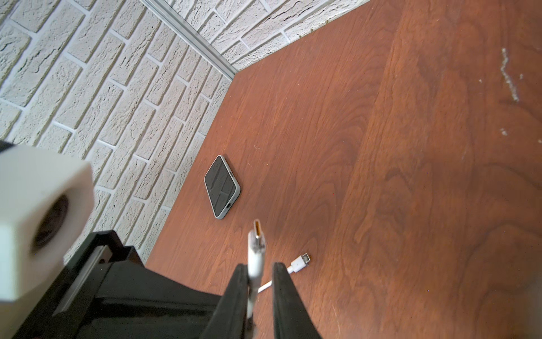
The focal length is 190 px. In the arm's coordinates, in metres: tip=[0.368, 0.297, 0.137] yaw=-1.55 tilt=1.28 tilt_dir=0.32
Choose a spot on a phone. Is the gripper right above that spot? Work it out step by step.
Phone: at (222, 188)
Spot straight below the gripper: (362, 299)
Error right in the image ≈ -0.219 m
Error up in the image ≈ 0.197 m
Image right, in the arm's axes = (cos(yaw), sin(yaw)) = (cos(-1.55), sin(-1.55)) = (0.021, -1.000)
Image up, in the arm's axes = (-sin(yaw), cos(yaw)) = (1.000, 0.021)
Move = error right × image right + error up × image up = -0.219 × (0.021, -1.000) + 0.197 × (1.000, 0.021) = (0.192, 0.223) m
Goal = tip + move = (0.368, 0.297) + (0.192, 0.223) = (0.560, 0.520) m
Length of the move = √(0.192² + 0.223²) = 0.294 m
Lined up (within 0.02 m)? 0.294 ≥ 0.02, so no
